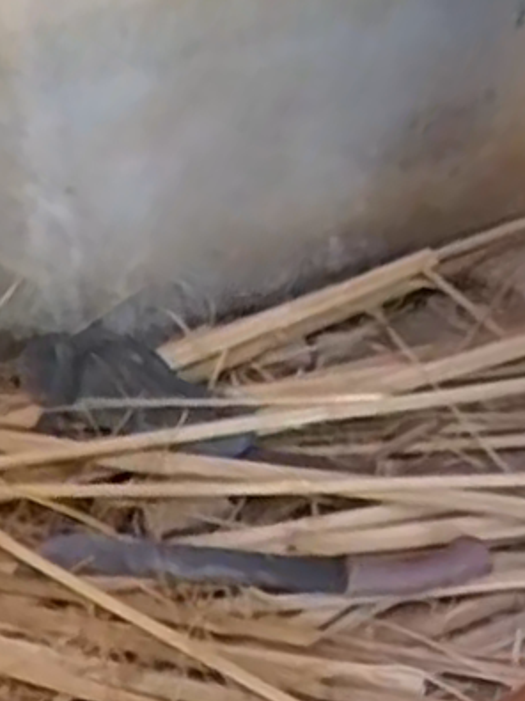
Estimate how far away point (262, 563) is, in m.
1.016
